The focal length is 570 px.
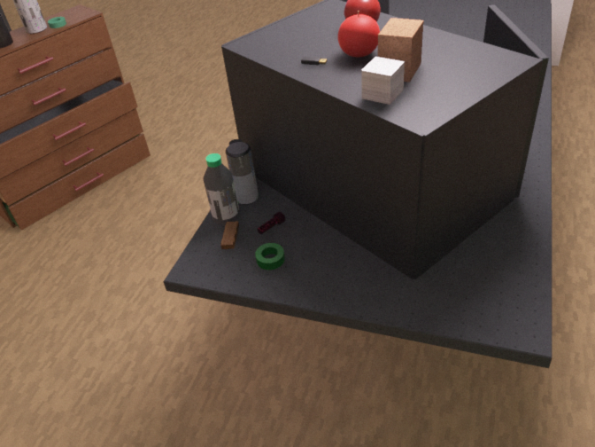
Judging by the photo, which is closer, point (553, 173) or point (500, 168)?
point (500, 168)

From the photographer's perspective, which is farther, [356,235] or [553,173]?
[553,173]

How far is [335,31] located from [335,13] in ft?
0.302

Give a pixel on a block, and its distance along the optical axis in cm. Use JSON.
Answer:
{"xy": [382, 80], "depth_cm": 88.9}

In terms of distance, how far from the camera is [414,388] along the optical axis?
1574 millimetres

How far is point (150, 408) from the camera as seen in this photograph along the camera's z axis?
5.239 ft

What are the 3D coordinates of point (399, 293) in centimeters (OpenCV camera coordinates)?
(18.2, 12.4, 101.6)

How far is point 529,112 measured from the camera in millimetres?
1031

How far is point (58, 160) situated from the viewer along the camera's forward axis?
2.231 m

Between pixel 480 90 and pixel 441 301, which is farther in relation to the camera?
pixel 441 301

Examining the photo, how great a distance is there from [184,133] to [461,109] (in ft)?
6.569

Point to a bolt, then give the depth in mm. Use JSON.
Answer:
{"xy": [272, 223], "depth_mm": 1164}

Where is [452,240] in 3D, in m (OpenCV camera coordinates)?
(0.288, 0.032, 1.064)

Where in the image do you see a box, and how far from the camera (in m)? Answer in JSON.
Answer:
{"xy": [402, 43], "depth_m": 0.919}

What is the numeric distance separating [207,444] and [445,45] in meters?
1.141

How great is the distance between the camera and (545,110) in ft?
4.646

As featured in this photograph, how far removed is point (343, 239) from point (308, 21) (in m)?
0.464

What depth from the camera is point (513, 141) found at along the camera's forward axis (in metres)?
1.046

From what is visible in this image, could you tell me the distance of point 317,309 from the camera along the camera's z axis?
100.5cm

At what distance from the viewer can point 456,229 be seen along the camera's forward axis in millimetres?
1054
